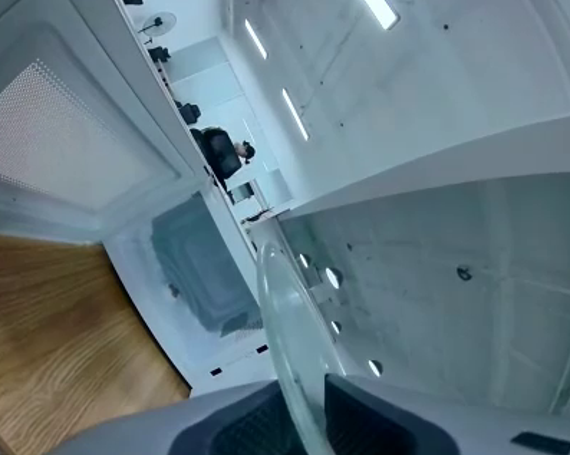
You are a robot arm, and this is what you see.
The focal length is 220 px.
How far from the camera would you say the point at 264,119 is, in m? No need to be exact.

4.7 metres

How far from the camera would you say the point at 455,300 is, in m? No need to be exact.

2.1 metres

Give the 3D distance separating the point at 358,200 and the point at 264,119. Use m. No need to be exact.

3.5 metres

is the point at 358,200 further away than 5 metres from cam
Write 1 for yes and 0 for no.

0

